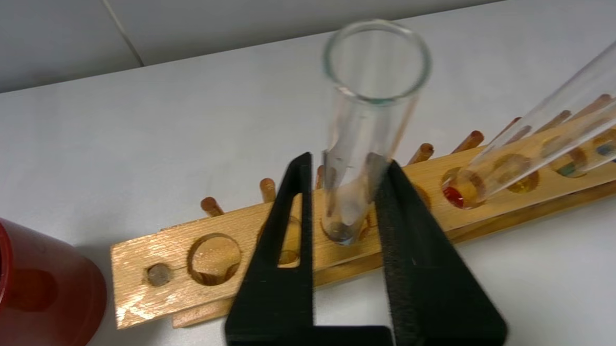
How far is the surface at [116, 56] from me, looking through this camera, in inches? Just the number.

11.7

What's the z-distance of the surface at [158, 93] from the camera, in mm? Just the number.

290

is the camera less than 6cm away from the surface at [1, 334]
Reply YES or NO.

NO

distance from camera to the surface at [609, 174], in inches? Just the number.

6.5

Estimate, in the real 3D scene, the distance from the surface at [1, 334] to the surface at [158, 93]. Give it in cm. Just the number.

20.2

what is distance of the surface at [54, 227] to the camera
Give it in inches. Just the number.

9.4

